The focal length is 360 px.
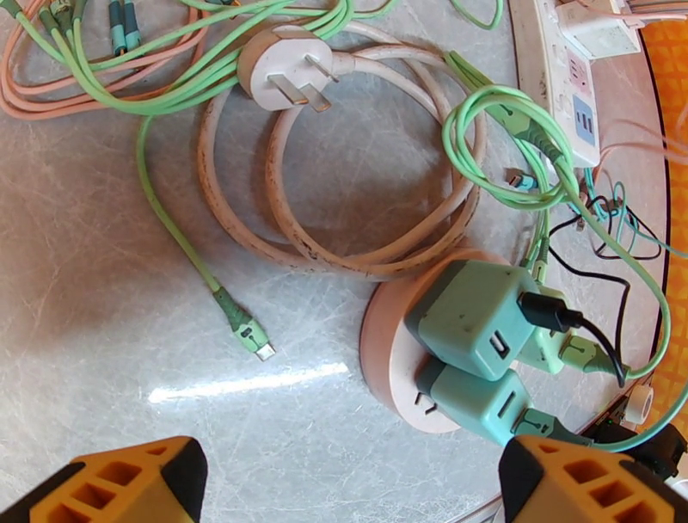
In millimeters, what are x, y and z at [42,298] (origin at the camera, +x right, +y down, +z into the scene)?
(-132, 9, 111)

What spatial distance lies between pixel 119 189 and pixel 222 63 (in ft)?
0.213

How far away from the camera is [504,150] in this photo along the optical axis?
0.681ft

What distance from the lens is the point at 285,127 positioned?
14.2 cm

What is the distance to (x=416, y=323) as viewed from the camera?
0.146 meters

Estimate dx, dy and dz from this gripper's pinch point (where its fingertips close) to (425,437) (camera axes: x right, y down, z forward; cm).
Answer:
(4.8, 5.6, 12.5)

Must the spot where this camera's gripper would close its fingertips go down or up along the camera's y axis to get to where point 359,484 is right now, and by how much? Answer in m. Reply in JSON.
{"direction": "down", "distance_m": 0.081}

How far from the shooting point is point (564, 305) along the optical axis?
10.5 cm

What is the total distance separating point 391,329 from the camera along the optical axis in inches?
6.21

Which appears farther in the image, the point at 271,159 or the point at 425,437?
the point at 425,437

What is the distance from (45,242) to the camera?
0.109m

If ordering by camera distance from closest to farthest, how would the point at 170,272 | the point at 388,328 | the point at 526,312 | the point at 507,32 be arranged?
the point at 526,312
the point at 170,272
the point at 388,328
the point at 507,32

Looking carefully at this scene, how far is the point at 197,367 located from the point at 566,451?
145mm

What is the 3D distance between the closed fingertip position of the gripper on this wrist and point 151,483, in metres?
0.055

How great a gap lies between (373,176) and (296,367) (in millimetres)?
99

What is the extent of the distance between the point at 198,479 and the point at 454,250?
0.152 m

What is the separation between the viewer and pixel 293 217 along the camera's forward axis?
14.2cm

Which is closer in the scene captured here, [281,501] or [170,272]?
[170,272]

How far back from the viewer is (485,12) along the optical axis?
0.615 feet

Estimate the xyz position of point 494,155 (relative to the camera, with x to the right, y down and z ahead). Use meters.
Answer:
(0.091, -0.076, 0.204)

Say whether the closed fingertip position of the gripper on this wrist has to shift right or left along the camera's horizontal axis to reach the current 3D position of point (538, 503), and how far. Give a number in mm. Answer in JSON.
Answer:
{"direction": "right", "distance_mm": 42}

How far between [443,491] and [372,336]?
16.7 cm

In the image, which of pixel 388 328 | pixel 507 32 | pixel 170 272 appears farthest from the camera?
pixel 507 32

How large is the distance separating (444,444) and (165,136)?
0.802 feet

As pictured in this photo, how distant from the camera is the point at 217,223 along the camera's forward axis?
14.3 cm

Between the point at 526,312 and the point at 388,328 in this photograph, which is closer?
the point at 526,312

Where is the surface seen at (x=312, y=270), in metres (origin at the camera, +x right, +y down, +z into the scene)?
(-0.015, -0.002, 0.152)
